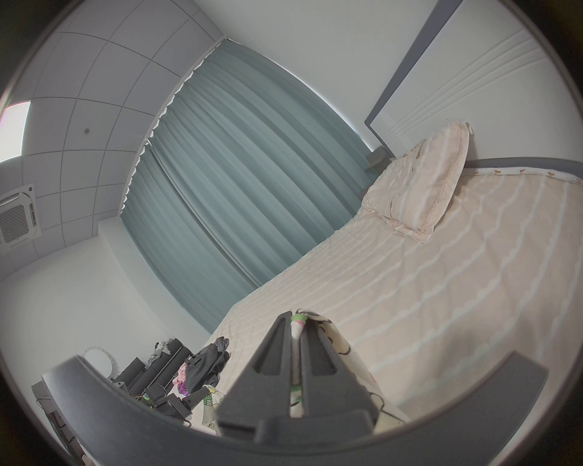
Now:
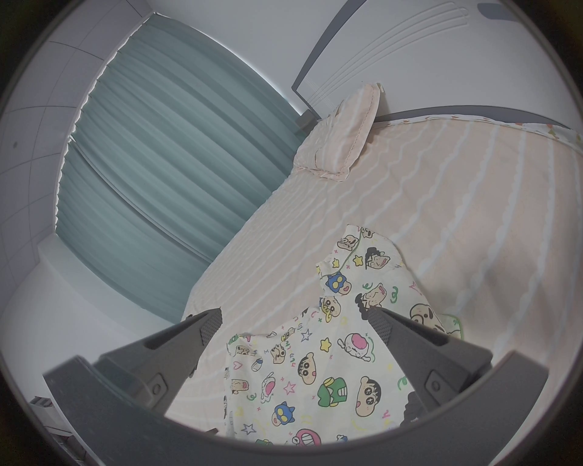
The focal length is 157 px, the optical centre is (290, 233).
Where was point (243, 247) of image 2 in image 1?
[293, 286]
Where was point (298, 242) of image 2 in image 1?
[359, 311]
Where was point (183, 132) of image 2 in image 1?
[254, 158]
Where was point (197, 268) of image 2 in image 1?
[244, 288]
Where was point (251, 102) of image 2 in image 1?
[322, 135]
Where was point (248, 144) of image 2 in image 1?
[316, 178]
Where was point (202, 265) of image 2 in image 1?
[249, 286]
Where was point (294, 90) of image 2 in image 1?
[367, 124]
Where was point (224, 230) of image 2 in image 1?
[279, 260]
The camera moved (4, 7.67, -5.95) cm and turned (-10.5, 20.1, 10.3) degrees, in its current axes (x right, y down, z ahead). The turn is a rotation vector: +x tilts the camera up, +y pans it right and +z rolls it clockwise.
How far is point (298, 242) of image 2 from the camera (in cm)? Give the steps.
Match in image 1: (359, 311)
Lens distortion: too large to triangulate
Depth by eye ≈ 49.1 cm
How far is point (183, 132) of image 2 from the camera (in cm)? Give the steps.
Match in image 1: (254, 158)
Lens distortion: too large to triangulate
Depth by eye ≈ 106.3 cm
